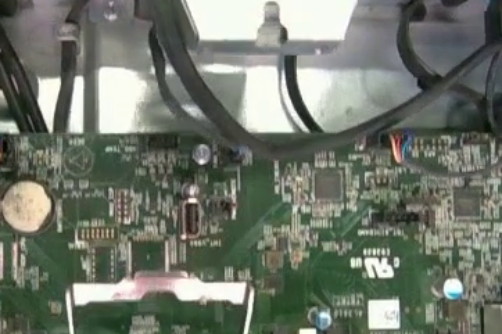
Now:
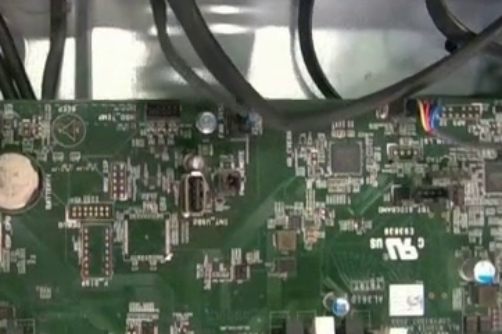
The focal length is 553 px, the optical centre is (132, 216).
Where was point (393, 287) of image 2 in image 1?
[371, 302]
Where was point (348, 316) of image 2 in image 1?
[330, 329]
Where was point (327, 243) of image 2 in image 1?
[311, 262]
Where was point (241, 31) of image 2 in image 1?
[233, 71]
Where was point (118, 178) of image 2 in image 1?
[122, 203]
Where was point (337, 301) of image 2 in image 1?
[320, 315]
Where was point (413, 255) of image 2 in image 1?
[390, 274]
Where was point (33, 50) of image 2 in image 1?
[46, 86]
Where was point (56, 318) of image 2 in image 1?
[66, 330]
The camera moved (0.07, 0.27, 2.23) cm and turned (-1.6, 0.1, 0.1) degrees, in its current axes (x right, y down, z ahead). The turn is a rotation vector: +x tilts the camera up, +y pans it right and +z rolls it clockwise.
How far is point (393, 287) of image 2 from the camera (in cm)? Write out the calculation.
In image 1: (371, 302)
Lens distortion: small
Without the rotation = (371, 302) rotated by (1.6, -0.1, -0.1) degrees = (369, 286)
Shift in x = 369 − 393 = -24 px
Pixels from centre = 369 − 132 = 237 px
Depth = (focal length × move right − pixels from centre × move ahead) ÷ shift = (553 × 0.07 − 237 × 2.23) ÷ (-24) = (38.71 − 528.51) ÷ (-24) = -489.8 ÷ (-24) = 20.4 cm
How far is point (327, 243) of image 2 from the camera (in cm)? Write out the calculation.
In image 1: (311, 262)
Lens distortion: small
Without the rotation = (311, 262) rotated by (1.6, -0.1, -0.1) degrees = (310, 246)
Shift in x = 310 − 327 = -17 px
Pixels from centre = 310 − 132 = 178 px
Depth = (focal length × move right − pixels from centre × move ahead) ÷ shift = (553 × 0.07 − 178 × 2.23) ÷ (-17) = (38.71 − 396.94) ÷ (-17) = -358.23 ÷ (-17) = 21.1 cm
